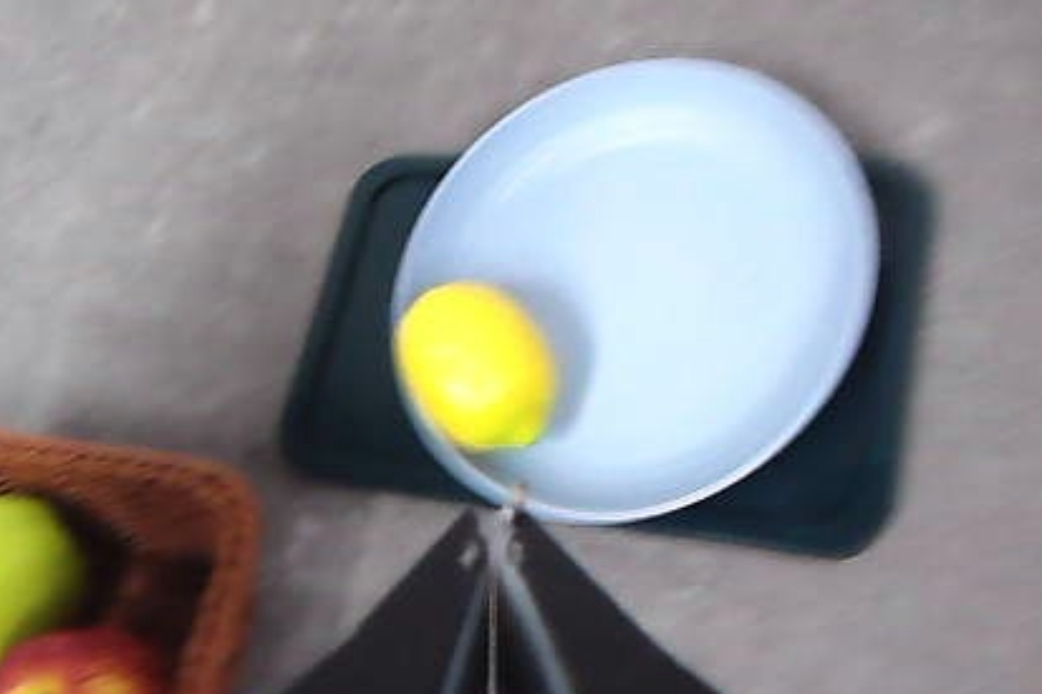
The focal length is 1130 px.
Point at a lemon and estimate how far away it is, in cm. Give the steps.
Position in the image: (478, 367)
Edges: (414, 302), (542, 430)
Size in pixels = sqrt((542 - 414)**2 + (430 - 302)**2) = 181 px
Actual size ~ 7.3 cm
Depth = focal length * actual size / size in pixels = 1130 * 7.3 / 181 = 45.6 cm
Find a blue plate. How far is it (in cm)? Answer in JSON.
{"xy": [672, 210], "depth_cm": 48.6}
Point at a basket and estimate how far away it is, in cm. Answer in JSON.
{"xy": [167, 523], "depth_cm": 49.4}
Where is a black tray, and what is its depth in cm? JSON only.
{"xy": [823, 498], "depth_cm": 42.4}
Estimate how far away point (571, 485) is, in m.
0.46
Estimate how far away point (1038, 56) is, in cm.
46.9
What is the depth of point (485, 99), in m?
0.56
